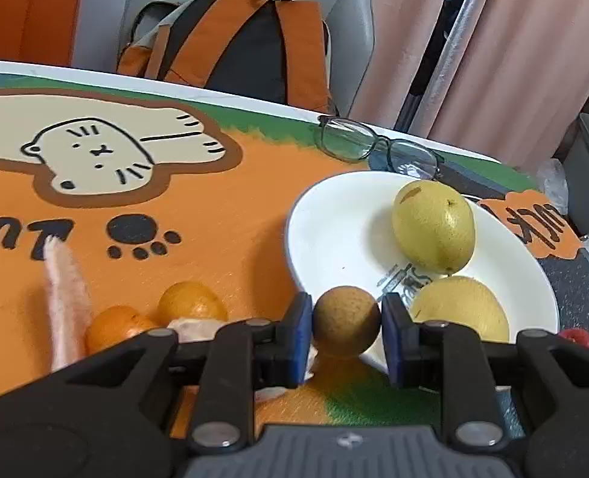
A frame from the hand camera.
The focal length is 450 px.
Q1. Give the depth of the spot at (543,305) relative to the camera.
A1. Around 0.294 m

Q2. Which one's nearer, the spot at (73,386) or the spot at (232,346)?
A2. The spot at (73,386)

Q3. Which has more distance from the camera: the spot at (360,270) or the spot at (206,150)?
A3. The spot at (206,150)

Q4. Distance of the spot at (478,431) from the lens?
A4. Around 0.061 m

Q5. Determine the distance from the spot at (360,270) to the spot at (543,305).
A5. Around 0.141 m

